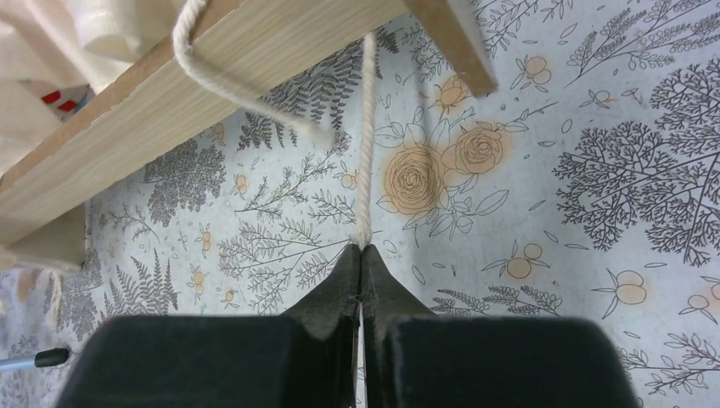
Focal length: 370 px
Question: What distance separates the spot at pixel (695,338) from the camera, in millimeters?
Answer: about 150 mm

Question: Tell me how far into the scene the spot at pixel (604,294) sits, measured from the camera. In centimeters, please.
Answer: about 16.7 cm

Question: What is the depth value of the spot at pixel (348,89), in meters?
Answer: about 0.255 m

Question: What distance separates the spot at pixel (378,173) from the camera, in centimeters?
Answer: about 23.6 cm

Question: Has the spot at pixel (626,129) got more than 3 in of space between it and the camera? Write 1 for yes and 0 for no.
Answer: 1

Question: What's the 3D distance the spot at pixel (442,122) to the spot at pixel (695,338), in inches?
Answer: about 6.0 in

